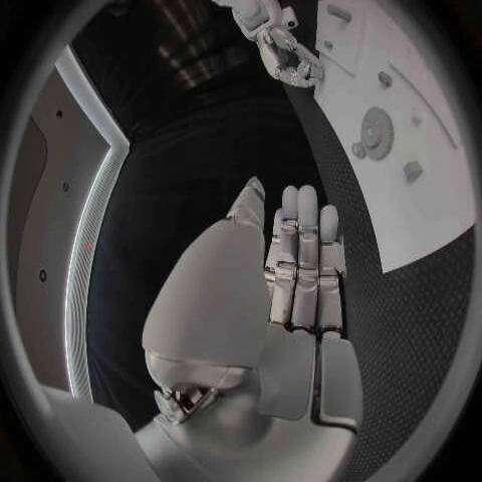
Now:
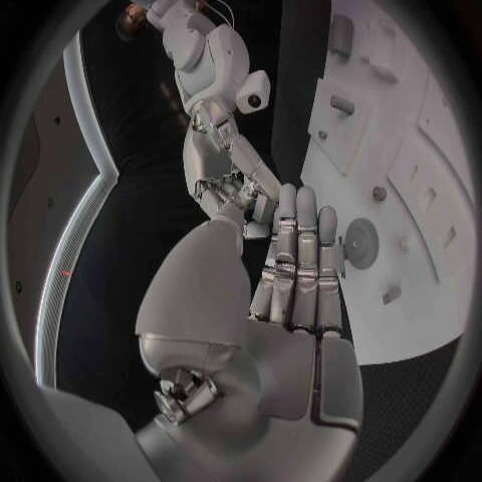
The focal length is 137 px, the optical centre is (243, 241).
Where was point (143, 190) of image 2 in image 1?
[156, 151]
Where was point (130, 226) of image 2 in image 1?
[148, 186]
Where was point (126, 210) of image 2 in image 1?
[142, 174]
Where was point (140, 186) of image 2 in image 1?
[152, 148]
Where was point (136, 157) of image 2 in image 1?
[144, 123]
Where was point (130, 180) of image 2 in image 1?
[141, 145]
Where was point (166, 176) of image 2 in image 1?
[177, 132]
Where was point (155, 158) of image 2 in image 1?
[163, 119]
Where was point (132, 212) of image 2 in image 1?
[148, 174]
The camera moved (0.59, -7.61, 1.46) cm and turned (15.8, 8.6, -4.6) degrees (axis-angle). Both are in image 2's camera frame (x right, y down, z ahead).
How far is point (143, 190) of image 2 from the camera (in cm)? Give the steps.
In image 1: (156, 151)
Lens distortion: too large to triangulate
Estimated depth ~ 103.4 cm
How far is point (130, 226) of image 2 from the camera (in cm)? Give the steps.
In image 1: (148, 186)
Lens distortion: too large to triangulate
Estimated depth ~ 82.9 cm
